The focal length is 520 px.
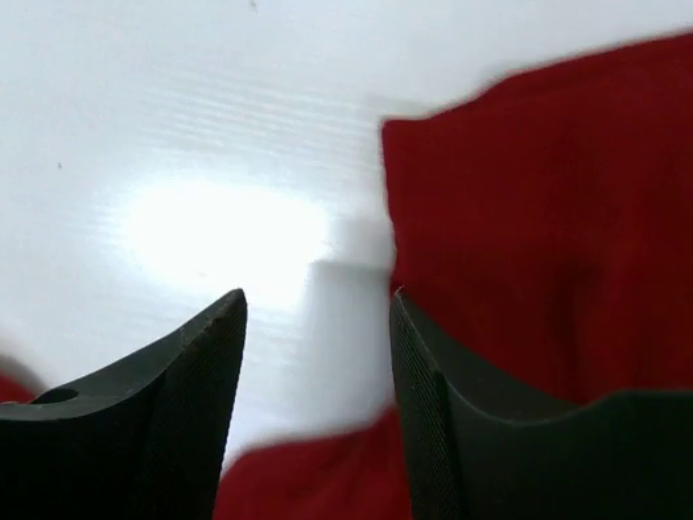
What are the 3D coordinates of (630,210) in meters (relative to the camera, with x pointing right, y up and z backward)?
(0.097, 0.017, -0.177)

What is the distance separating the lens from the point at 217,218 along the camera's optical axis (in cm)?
20.2

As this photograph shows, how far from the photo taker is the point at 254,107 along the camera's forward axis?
19.7 cm

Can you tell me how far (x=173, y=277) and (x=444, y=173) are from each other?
0.113 m

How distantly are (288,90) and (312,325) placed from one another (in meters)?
0.091

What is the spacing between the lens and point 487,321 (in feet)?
0.611

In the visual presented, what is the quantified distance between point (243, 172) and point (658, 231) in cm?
15.0

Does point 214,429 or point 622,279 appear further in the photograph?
point 622,279

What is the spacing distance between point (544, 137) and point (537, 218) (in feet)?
0.091

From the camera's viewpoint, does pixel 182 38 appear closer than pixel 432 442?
No

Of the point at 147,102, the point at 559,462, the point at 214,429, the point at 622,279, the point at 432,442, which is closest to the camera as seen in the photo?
the point at 559,462

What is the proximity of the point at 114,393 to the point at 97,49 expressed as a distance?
177 millimetres

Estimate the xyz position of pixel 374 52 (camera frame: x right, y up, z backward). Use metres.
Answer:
(0.010, 0.078, -0.190)

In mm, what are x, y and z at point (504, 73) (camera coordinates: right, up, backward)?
(57, 68, -185)

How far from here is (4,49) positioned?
0.683 feet

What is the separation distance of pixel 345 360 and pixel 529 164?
0.098 metres

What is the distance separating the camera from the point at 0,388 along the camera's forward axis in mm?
215

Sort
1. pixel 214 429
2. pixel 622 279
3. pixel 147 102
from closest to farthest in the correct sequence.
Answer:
pixel 214 429
pixel 622 279
pixel 147 102

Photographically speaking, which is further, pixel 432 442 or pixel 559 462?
pixel 432 442

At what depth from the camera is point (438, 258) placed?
185 mm

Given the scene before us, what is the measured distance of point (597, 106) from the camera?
0.579ft

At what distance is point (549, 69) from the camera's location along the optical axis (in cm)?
18.0

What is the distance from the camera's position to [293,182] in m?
0.198
